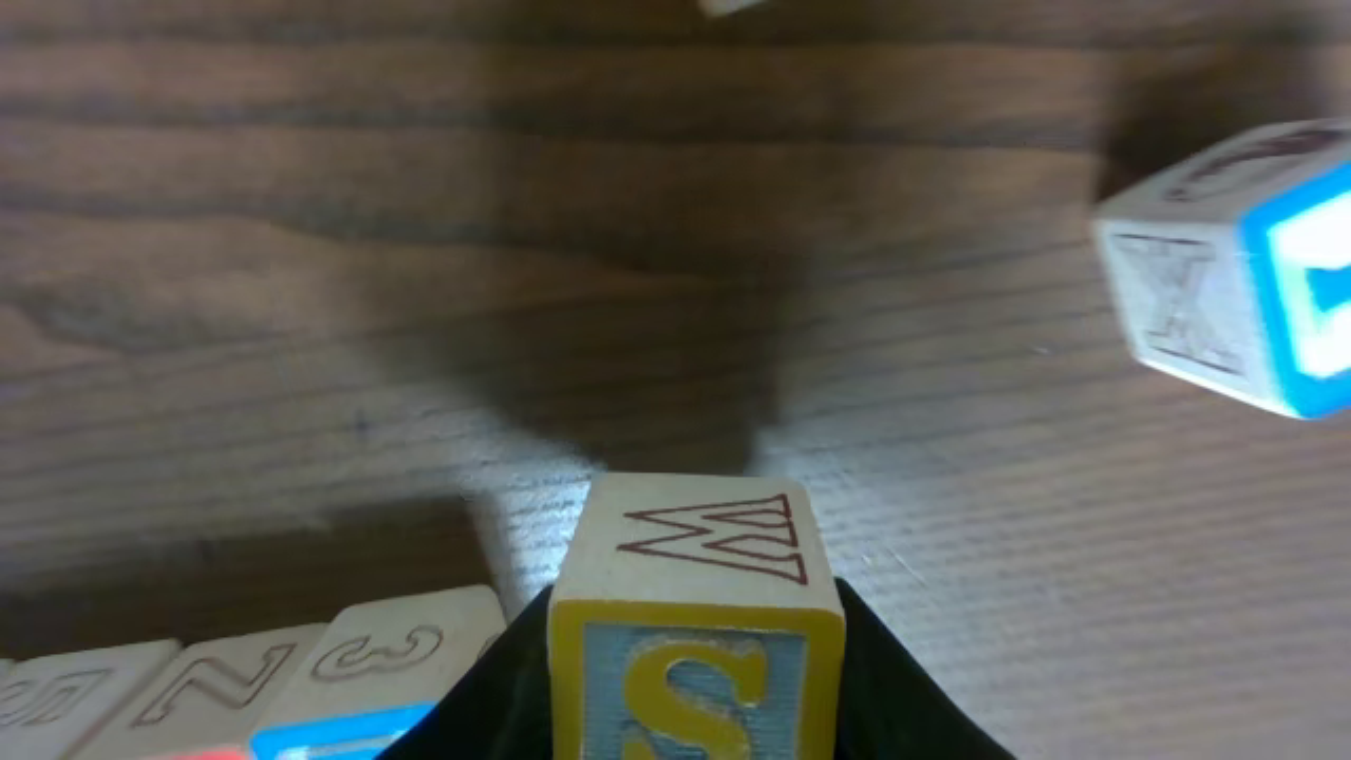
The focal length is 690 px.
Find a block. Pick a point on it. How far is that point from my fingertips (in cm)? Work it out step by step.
Where the fingertips would meet: at (673, 623), depth ≈ 9.5 cm
Block: at (697, 613), depth ≈ 6.8 cm
Ahead = object depth − fingertip depth = 6.8 − 9.5 = -2.7 cm
Right of the fingertips ≈ 0.3 cm
Down from the fingertips ≈ -1.1 cm
Distance = √(ahead² + right² + down²) = √((-2.7)² + 0.3² + (-1.1)²) = 2.9 cm
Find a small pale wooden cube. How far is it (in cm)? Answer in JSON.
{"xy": [68, 689], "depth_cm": 11.6}
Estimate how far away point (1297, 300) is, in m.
0.08
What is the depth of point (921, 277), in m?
0.11
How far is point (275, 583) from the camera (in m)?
0.12
